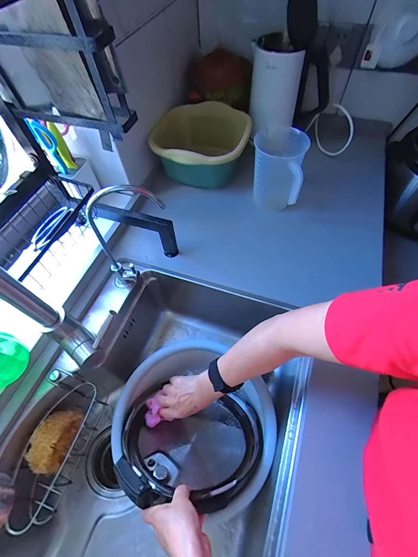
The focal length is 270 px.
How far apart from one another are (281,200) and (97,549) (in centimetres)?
83.9

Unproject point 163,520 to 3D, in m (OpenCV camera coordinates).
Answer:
(-0.063, 0.333, 0.369)

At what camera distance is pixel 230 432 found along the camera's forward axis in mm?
581

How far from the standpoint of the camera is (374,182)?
79.4 centimetres

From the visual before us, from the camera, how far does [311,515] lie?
40.9cm

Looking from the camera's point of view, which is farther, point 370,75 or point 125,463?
point 370,75

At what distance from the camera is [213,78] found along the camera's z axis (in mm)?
787

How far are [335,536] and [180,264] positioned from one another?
0.70 m

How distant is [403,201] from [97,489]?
1.07 m

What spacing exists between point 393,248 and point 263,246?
0.46 meters

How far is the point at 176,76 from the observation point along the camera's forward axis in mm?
764

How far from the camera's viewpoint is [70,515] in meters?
0.55

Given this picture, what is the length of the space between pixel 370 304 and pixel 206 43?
0.97 meters

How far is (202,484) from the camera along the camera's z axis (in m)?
0.48

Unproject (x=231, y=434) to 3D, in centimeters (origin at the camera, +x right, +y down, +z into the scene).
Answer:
(4.9, 33.8, 57.9)

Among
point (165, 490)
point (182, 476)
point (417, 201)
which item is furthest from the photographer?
point (417, 201)

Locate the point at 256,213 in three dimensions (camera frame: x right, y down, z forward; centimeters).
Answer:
(12.9, -17.4, 72.4)

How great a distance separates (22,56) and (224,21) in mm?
672

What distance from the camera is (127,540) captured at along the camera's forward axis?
53.0 centimetres

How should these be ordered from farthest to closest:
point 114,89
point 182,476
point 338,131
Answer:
1. point 338,131
2. point 182,476
3. point 114,89

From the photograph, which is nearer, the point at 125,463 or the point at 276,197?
the point at 125,463

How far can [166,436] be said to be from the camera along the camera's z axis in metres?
0.60

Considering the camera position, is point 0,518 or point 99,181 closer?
point 0,518
